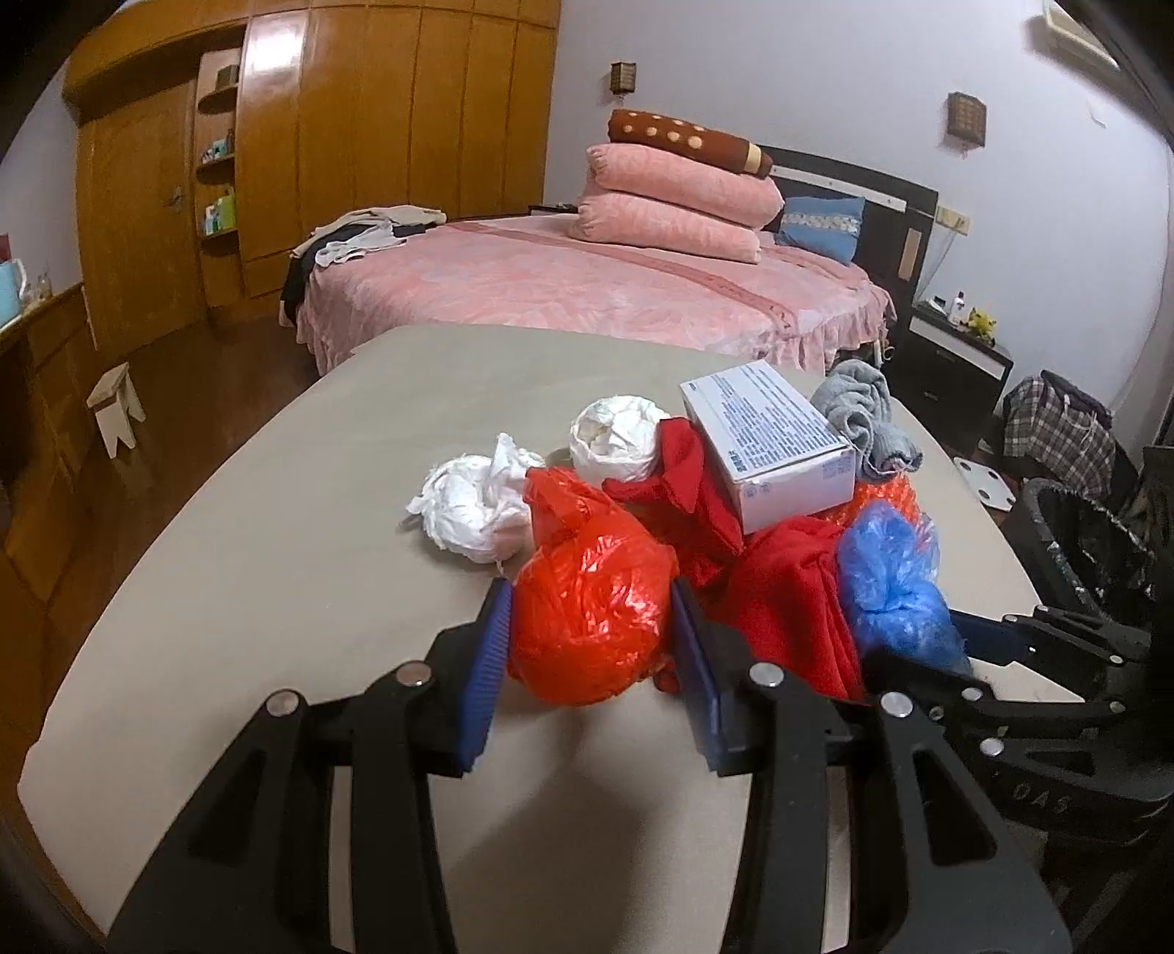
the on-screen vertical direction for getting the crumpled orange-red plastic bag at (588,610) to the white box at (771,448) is up
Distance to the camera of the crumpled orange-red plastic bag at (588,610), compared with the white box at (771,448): closer.
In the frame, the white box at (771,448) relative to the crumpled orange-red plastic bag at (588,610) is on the right.
